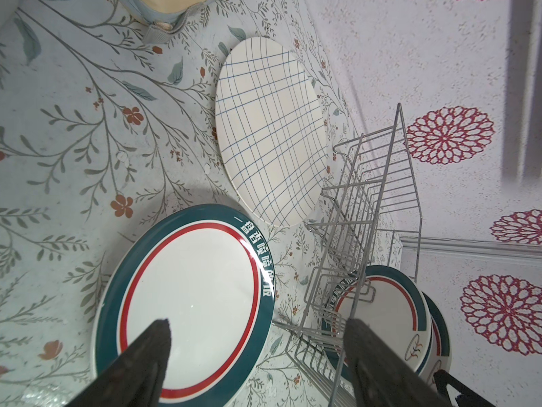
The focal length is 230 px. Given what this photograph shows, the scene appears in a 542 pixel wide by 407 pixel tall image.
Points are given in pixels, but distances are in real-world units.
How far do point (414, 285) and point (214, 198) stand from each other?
308 mm

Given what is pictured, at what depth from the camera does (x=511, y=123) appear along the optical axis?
50.9 cm

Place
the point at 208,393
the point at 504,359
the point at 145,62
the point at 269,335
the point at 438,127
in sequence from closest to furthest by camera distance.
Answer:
the point at 145,62, the point at 208,393, the point at 269,335, the point at 438,127, the point at 504,359

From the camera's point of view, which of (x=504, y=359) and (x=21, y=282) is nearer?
(x=21, y=282)

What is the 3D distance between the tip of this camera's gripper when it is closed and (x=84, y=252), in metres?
0.155

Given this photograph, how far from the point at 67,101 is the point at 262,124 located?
0.211 meters

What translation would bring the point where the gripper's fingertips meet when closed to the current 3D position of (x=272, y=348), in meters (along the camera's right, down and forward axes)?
(0.007, 0.144, 0.233)

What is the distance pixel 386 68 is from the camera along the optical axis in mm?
506

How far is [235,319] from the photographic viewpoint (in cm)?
27.1

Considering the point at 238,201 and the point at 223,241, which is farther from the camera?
the point at 238,201

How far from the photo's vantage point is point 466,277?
808 mm

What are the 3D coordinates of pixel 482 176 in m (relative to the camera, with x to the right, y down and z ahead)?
(0.550, -0.065, 0.630)

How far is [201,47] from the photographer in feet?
0.822

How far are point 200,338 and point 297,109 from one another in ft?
1.116

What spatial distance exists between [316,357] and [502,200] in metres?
0.664

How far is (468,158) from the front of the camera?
0.605 metres

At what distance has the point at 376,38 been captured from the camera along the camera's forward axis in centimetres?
46.9

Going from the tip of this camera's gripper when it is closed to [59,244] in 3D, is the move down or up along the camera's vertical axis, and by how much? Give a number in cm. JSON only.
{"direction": "up", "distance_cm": 2.3}

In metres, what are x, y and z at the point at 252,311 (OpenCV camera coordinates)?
(-0.024, 0.126, 0.284)

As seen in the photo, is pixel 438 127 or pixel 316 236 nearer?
pixel 316 236

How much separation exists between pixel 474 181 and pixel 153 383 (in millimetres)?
830

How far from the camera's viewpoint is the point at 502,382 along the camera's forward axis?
644mm

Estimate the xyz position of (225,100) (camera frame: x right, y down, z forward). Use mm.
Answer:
(-55, -113, 265)

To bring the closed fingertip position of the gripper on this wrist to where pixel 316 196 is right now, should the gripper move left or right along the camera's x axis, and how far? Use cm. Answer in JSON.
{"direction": "right", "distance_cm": 8.5}

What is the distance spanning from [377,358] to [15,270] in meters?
0.211

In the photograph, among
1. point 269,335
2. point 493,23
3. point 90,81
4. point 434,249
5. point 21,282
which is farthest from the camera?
point 434,249

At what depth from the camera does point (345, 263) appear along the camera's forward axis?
1.690ft
